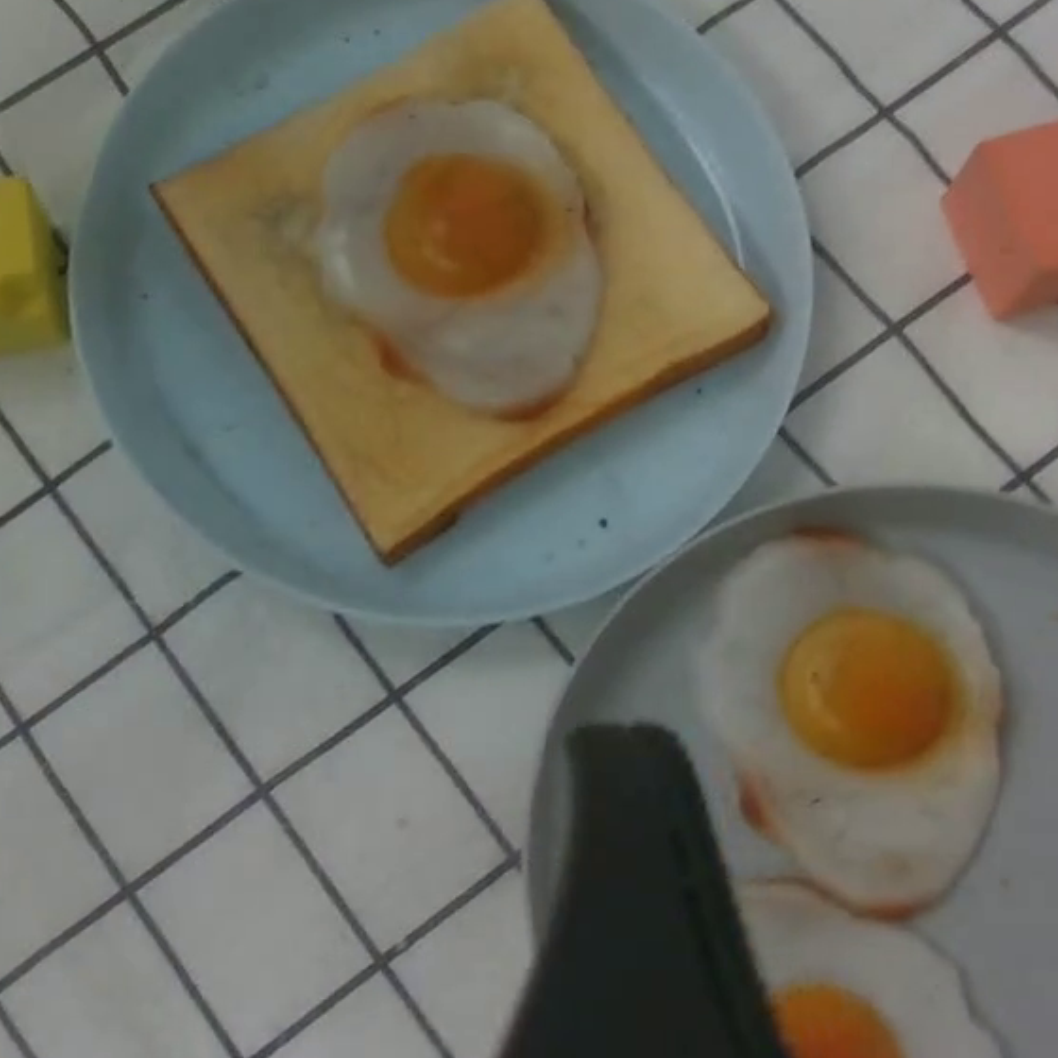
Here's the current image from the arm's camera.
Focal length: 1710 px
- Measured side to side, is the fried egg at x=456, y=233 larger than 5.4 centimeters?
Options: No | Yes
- Yes
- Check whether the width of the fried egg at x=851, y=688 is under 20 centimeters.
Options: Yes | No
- Yes
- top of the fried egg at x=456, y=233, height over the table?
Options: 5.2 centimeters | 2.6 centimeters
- 2.6 centimeters
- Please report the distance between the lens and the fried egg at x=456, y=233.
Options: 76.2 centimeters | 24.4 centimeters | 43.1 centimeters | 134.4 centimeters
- 43.1 centimeters
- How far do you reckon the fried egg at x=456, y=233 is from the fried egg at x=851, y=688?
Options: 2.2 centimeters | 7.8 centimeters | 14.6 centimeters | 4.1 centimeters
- 14.6 centimeters
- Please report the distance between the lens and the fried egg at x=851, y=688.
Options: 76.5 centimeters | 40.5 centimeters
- 40.5 centimeters
